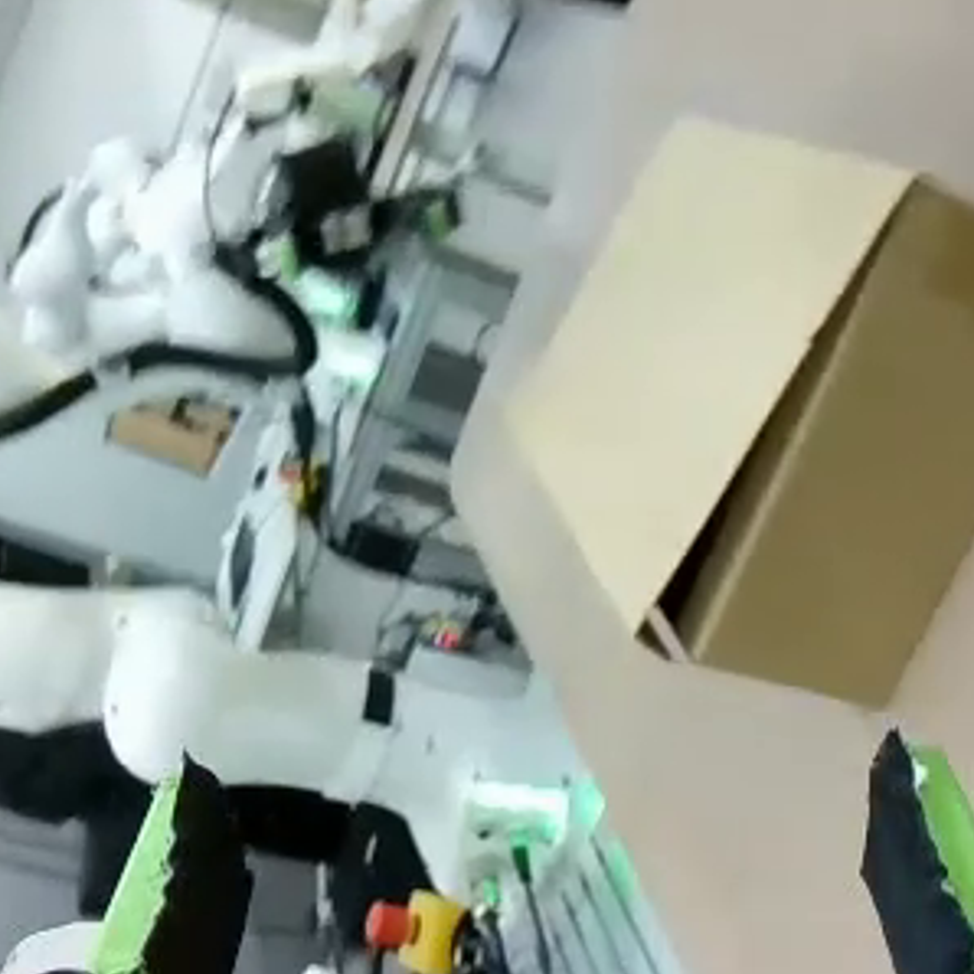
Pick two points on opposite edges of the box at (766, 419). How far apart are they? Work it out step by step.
Physical size ≈ 18.4 cm
Opposite edges: (654, 639), (896, 168)
Apparent size = √((896 − 654)² + (639 − 168)²) = 530 px
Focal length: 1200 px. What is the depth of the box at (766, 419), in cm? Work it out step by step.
Depth = focal length × physical size / apparent size = 1200 × 18.4 / 530 = 41.7 cm
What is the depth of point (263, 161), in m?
0.835
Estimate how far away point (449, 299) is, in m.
2.372
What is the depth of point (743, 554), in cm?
40.4
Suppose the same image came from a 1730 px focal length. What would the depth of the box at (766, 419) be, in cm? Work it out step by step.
Depth = focal length × physical size / apparent size = 1730 × 18.4 / 530 = 60.1 cm
